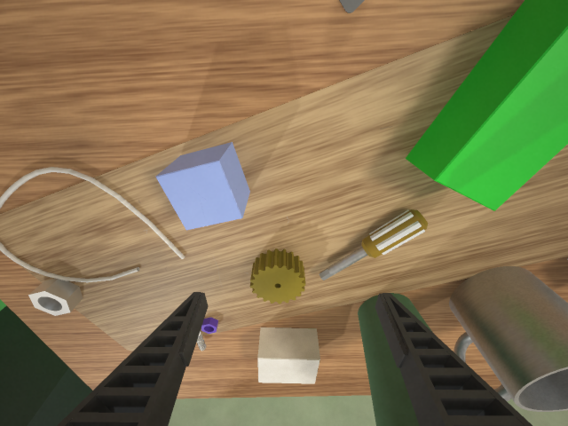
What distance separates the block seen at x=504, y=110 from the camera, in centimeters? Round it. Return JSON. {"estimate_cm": 11}
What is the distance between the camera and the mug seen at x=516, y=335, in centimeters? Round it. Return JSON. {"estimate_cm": 18}
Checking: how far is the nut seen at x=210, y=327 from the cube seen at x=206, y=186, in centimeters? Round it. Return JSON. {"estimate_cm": 20}
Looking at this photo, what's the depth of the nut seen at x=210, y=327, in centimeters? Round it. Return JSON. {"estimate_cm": 27}
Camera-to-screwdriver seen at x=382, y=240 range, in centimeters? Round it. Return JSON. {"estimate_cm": 18}
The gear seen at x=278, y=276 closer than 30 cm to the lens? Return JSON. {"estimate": true}
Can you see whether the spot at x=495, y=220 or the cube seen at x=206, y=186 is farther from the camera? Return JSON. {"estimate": "spot at x=495, y=220"}
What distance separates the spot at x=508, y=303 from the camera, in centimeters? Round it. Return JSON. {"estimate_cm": 20}
